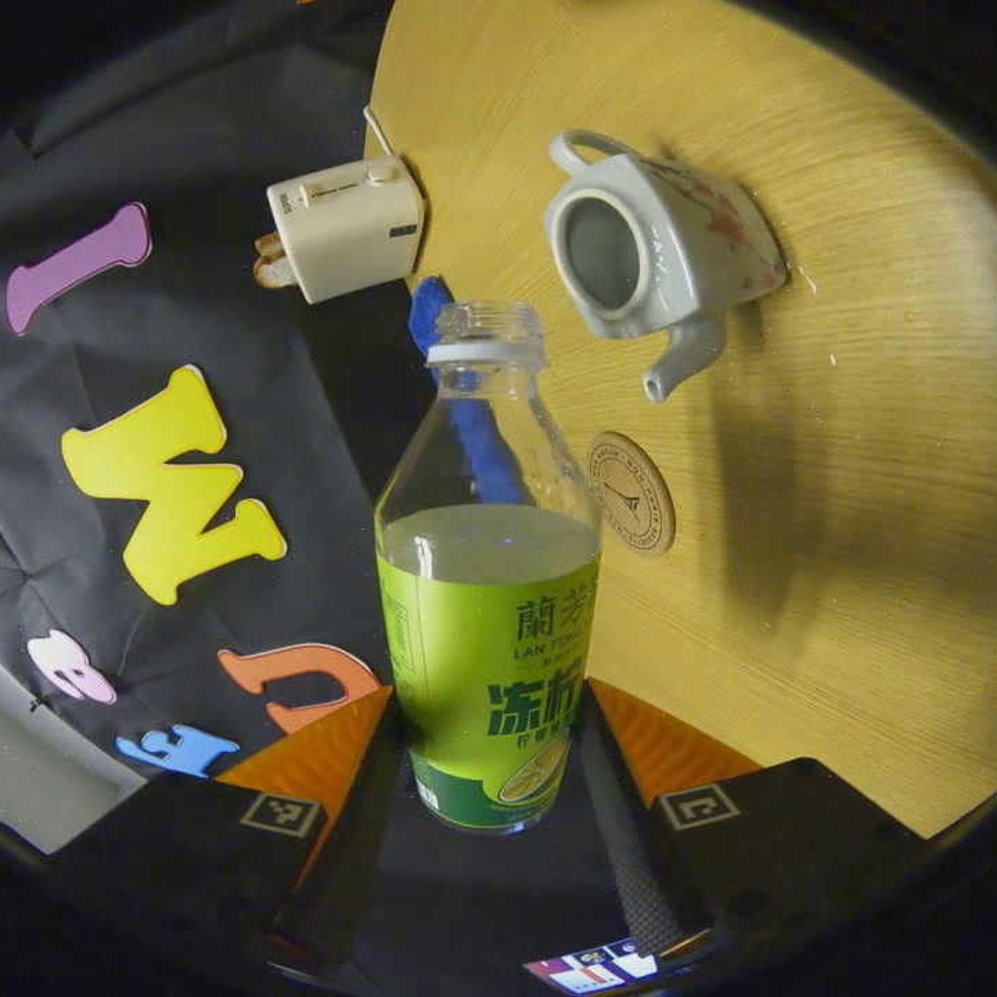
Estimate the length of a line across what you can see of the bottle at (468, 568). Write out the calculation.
Actual span ≈ 5.2 cm
Edges: (378, 568), (597, 568)
Span in pixels = 597 − 378 = 219 px
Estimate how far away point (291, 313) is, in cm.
48.3
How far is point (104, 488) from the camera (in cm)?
46.8
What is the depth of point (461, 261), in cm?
37.9
